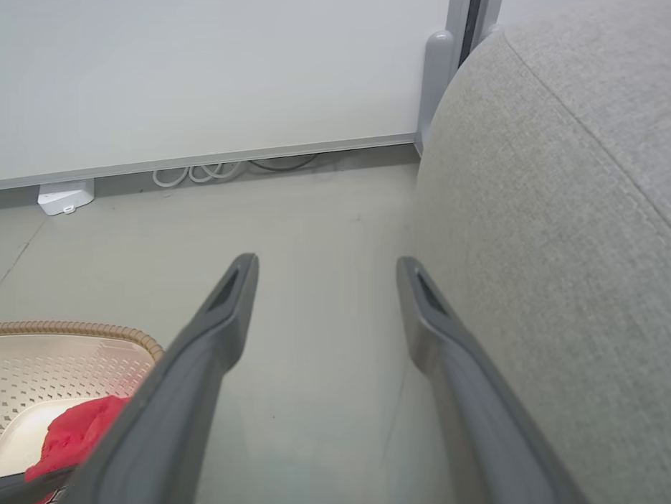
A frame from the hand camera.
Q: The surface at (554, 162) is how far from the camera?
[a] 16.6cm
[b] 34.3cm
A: [a] 16.6cm
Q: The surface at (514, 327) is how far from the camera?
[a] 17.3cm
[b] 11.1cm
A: [a] 17.3cm
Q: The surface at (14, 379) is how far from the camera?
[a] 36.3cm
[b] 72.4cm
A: [a] 36.3cm
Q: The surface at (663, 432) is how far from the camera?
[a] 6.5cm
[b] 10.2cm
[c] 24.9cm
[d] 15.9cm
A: [b] 10.2cm
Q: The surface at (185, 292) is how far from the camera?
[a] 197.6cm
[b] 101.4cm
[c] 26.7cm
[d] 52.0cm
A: [d] 52.0cm
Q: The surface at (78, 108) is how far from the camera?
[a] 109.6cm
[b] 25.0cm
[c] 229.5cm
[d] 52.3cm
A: [d] 52.3cm
